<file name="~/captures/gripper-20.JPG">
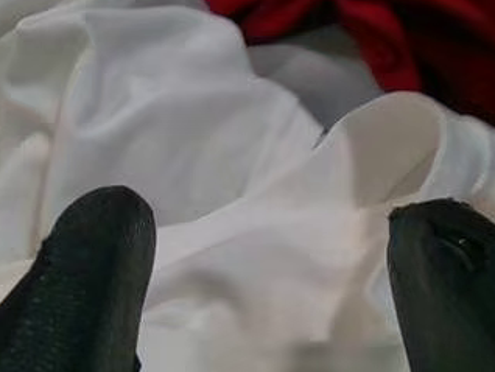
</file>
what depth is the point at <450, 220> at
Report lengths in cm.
8.9cm
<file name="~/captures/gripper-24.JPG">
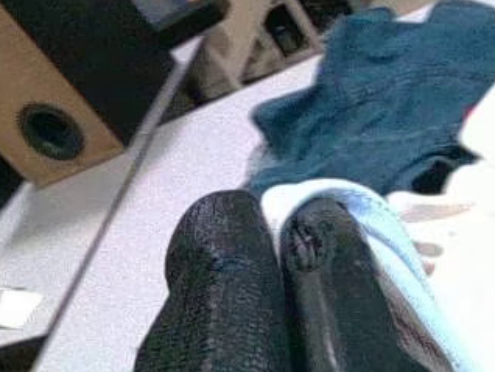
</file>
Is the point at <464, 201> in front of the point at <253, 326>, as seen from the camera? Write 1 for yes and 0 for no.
0
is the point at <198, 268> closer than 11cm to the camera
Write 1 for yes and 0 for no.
1
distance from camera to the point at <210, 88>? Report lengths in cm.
122.8cm
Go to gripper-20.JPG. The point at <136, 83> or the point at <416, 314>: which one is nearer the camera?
the point at <416, 314>
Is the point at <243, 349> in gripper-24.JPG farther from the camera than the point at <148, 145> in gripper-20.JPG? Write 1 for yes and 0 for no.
0
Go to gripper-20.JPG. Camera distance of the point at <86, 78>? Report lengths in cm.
16.8cm
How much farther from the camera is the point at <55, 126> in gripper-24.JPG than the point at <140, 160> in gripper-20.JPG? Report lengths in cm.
80.2cm
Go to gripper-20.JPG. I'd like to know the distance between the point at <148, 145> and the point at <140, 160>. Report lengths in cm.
0.5cm
